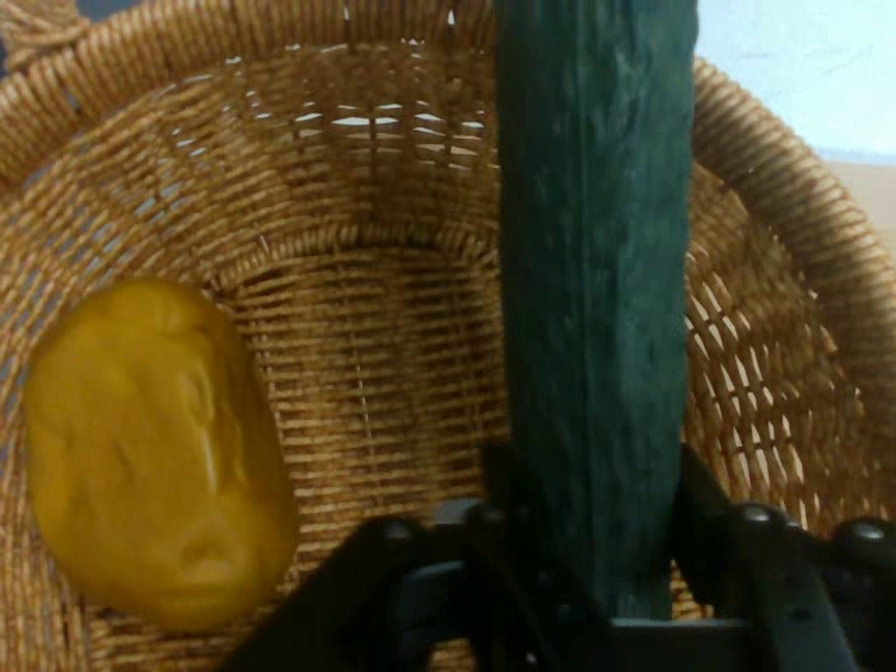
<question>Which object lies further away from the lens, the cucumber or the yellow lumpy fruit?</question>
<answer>yellow lumpy fruit</answer>
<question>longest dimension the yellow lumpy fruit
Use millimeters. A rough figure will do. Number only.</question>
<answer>90</answer>
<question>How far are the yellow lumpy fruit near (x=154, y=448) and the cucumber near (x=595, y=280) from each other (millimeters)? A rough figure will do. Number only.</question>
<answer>120</answer>
